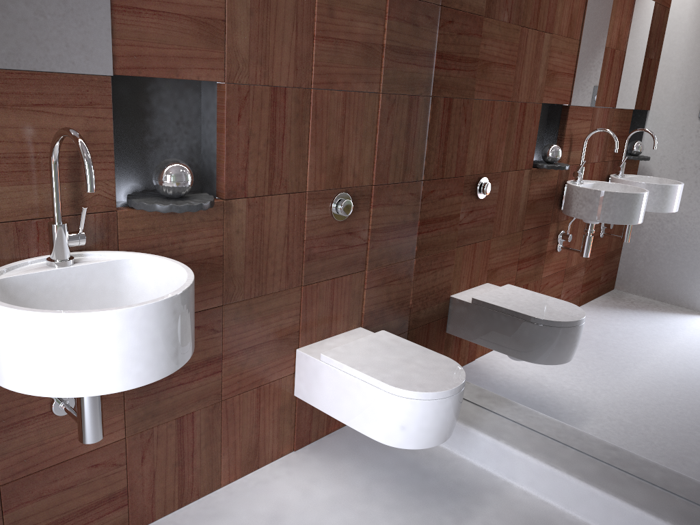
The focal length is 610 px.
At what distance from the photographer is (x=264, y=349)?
1970 mm

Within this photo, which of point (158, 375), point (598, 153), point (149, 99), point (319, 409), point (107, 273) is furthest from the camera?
point (319, 409)

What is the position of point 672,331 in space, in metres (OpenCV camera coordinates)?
(0.97, 0.21, 1.83)

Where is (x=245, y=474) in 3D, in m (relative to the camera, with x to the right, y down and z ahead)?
(-0.35, 0.71, 2.04)

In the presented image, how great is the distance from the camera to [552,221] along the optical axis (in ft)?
6.67

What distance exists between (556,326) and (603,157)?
23.1 inches

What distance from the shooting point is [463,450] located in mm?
2242

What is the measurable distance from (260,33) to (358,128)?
1.63 ft

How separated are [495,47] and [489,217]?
23.0 inches

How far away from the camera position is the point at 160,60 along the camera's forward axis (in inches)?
58.2

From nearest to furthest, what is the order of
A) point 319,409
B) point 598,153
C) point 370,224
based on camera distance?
point 598,153 < point 319,409 < point 370,224

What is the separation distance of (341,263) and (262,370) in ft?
1.51

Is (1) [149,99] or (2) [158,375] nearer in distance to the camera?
(2) [158,375]

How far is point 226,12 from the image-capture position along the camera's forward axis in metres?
1.58

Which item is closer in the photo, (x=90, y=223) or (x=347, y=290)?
(x=90, y=223)

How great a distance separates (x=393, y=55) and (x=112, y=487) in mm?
1598

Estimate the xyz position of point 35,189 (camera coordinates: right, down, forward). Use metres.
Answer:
(-0.69, -0.16, 1.34)

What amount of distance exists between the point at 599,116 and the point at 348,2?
850mm

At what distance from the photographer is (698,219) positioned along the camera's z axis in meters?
1.73

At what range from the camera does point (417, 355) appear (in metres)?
2.03

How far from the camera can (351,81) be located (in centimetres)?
196

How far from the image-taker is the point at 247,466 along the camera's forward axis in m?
2.05

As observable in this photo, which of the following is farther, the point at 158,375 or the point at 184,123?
the point at 184,123
